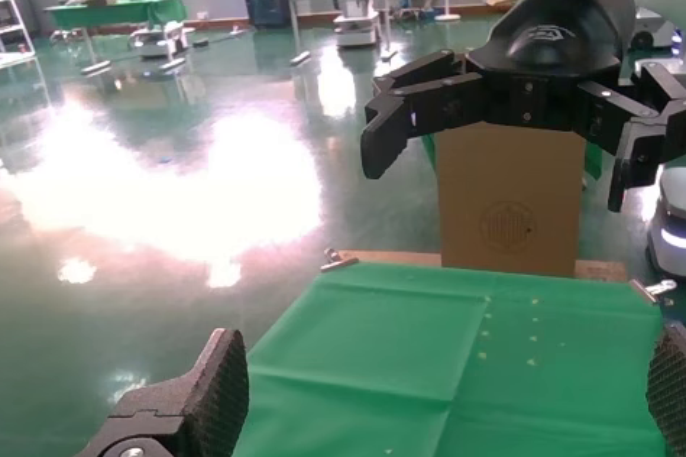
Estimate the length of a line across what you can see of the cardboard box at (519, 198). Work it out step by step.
True span ≈ 35.3 cm
Edges: (439, 193), (579, 203)
Span in pixels = √((579 - 439)² + (203 - 193)²) = 140 px
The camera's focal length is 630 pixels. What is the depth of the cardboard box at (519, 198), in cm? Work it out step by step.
Distance from the camera = focal length × true span / span in pixels = 630 × 35.3 / 140 = 158.8 cm
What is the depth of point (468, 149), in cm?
154.4
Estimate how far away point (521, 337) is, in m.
0.910
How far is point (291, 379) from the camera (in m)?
0.842
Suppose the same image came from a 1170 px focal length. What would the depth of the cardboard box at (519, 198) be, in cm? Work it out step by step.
Distance from the camera = focal length × true span / span in pixels = 1170 × 35.3 / 140 = 295.0 cm
